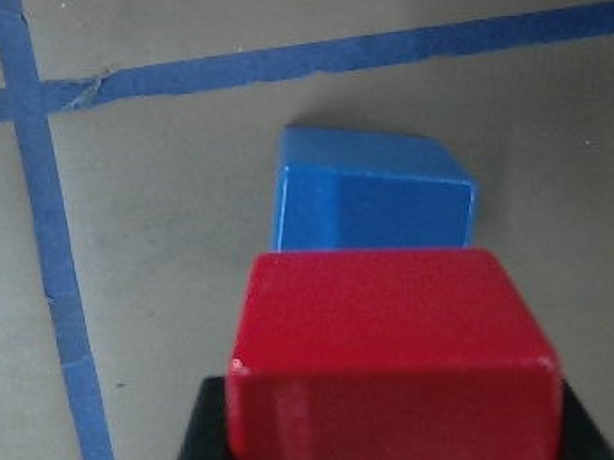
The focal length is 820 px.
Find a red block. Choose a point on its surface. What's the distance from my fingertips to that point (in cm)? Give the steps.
Where the fingertips would meet: pixel (380, 418), depth: about 16.0 cm
Red block: pixel (393, 383), depth: about 12.6 cm
Forward = object depth - fingertip depth = 12.6 - 16.0 = -3.4 cm
Right of the fingertips: about -0.1 cm
Down from the fingertips: about -1.8 cm
Straight-line distance = sqrt(forward^2 + right^2 + down^2) = sqrt((-3.4)^2 + (-0.1)^2 + (-1.8)^2) = 3.8 cm
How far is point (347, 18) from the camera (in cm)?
24.2
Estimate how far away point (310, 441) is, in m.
0.127
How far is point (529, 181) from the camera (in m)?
0.254
